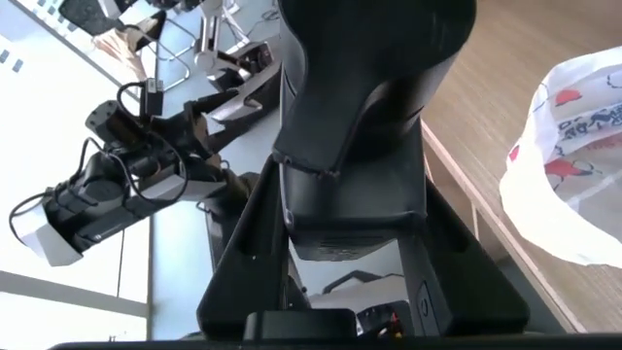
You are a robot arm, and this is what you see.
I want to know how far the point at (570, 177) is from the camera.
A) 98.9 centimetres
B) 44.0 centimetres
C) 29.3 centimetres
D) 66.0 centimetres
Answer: B)
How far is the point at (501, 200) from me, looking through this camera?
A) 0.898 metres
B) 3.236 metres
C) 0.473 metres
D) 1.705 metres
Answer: C)
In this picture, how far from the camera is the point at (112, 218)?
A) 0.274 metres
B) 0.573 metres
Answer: B)
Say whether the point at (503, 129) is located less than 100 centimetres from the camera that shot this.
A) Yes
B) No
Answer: A)
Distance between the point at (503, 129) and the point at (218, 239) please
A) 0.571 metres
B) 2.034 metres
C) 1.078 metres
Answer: A)
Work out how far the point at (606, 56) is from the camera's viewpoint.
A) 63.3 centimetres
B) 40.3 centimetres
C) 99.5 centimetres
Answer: B)
